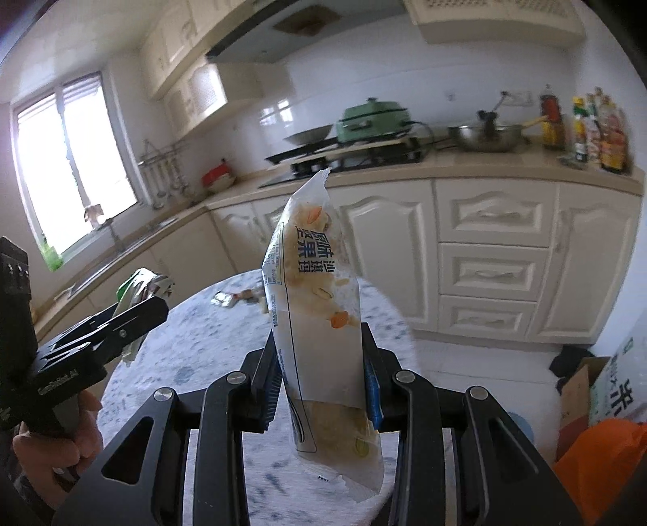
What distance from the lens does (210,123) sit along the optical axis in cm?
147.6

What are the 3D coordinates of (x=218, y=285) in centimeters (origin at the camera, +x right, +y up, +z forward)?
(-23.3, -4.9, 55.7)

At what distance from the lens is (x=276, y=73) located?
1.20 meters

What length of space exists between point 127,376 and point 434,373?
1070mm

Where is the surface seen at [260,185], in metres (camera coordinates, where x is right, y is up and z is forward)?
(-0.272, 0.379, 1.127)

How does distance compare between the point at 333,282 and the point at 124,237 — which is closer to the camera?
the point at 333,282

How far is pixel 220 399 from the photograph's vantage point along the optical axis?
0.07 metres

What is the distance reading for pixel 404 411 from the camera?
6.7 cm

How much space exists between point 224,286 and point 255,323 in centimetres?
18.9

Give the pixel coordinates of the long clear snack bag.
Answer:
[320,308]

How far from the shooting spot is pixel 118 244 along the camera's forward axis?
1.24 m

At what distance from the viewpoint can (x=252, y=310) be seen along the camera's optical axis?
0.43 metres

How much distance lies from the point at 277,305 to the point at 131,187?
2.04 m

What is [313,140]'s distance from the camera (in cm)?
100.2

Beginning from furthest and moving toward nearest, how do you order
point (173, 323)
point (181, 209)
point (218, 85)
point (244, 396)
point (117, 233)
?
point (181, 209), point (117, 233), point (218, 85), point (173, 323), point (244, 396)

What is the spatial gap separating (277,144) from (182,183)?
82.4 centimetres

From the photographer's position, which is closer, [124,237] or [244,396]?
[244,396]

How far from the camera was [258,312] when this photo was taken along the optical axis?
42.2 cm
